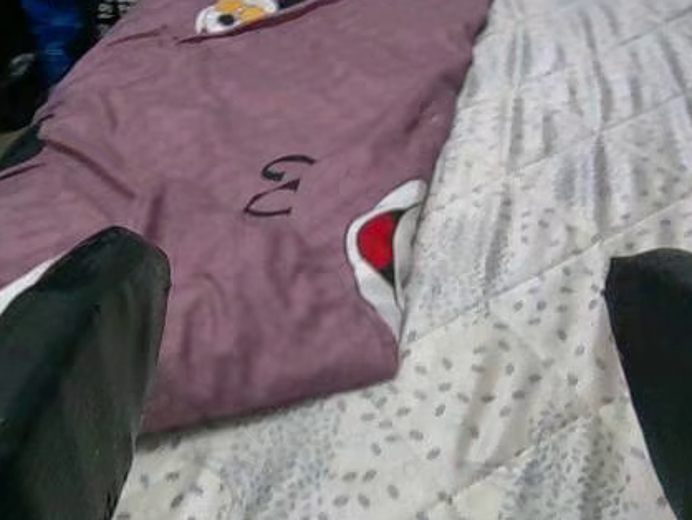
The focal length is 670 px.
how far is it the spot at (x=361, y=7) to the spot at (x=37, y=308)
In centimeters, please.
It's about 71.2cm.
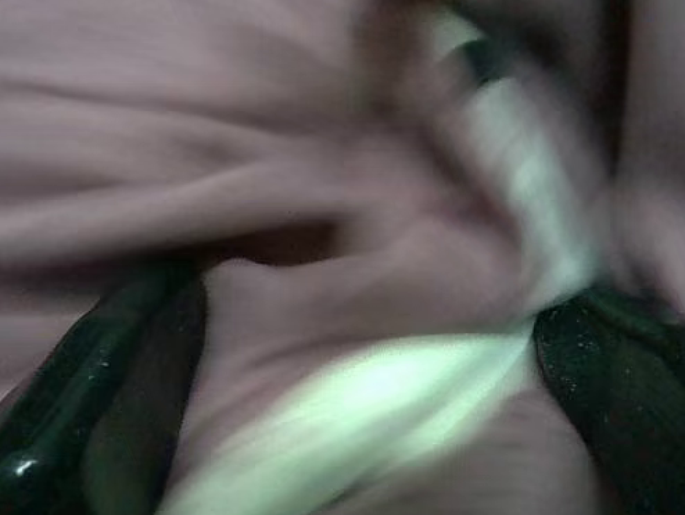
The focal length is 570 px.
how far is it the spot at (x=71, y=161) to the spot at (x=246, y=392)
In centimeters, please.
It's about 4.4cm.
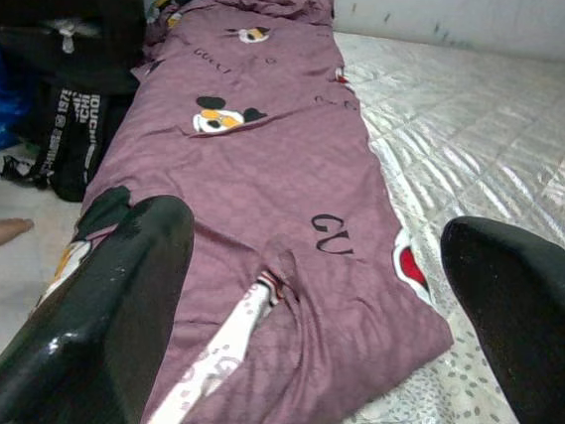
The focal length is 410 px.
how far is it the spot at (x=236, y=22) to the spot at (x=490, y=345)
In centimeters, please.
It's about 120.4cm.
